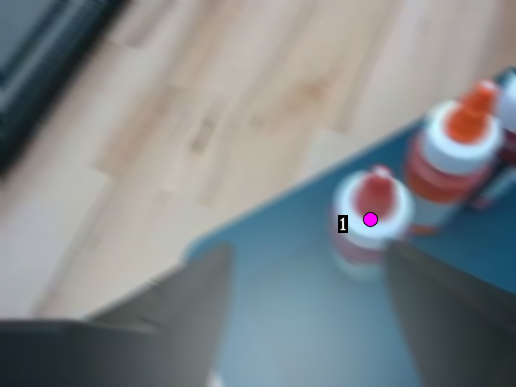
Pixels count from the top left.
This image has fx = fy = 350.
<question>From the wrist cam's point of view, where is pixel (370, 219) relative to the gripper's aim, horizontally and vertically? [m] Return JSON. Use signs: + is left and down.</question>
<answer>{"left_m": -0.022, "down_m": -0.005}</answer>
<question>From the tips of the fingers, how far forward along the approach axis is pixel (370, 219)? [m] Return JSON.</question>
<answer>{"estimate_m": 0.019}</answer>
